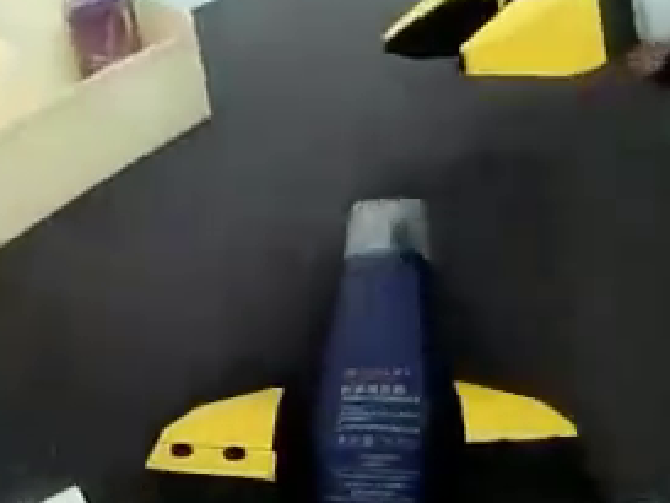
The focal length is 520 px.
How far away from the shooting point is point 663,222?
184 millimetres

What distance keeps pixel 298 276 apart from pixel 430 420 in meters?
0.096

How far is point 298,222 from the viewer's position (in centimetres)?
21.3

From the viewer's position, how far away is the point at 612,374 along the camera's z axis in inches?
5.48

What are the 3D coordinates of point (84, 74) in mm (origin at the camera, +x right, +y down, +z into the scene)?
(-141, -93, 252)

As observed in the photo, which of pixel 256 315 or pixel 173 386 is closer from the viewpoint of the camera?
pixel 173 386

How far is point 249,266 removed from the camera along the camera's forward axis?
0.195 m

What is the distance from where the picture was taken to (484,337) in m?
0.158

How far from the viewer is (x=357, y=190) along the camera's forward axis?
0.739ft

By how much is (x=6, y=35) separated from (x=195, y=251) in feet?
0.690

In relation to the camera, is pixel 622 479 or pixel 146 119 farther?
pixel 146 119

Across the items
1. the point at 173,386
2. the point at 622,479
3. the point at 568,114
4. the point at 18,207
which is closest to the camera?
the point at 622,479

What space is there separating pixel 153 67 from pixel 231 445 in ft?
0.713

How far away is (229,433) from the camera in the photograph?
95 mm

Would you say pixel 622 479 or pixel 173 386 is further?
pixel 173 386

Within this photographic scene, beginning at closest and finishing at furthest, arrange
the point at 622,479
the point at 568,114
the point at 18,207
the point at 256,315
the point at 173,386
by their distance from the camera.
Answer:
1. the point at 622,479
2. the point at 173,386
3. the point at 256,315
4. the point at 18,207
5. the point at 568,114

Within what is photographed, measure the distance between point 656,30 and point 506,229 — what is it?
94 mm

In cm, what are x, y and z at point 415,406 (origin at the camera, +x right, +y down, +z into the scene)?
(1.7, 3.3, 10.5)

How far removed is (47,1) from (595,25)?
0.335 m

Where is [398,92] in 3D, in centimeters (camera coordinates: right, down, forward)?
(3.8, -9.3, 29.3)

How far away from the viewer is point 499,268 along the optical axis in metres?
0.180

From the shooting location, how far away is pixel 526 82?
11.40 inches

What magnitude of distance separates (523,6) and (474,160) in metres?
0.104
